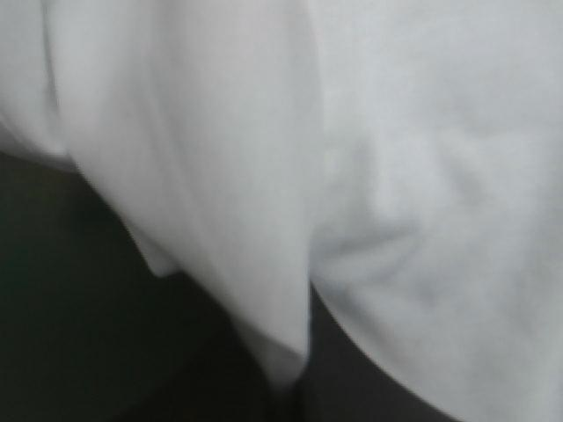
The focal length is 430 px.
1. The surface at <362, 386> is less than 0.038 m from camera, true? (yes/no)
no
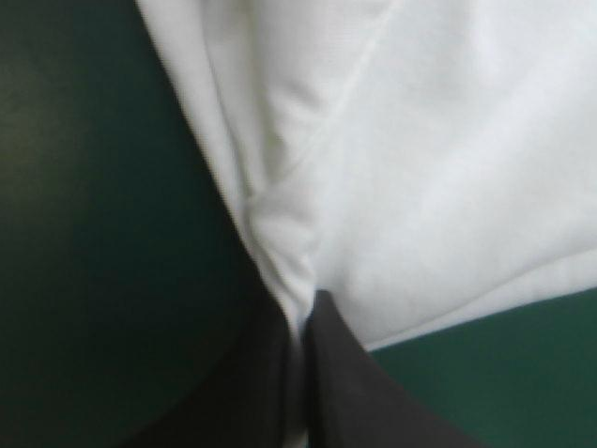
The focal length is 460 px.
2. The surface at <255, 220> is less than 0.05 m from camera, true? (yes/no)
no
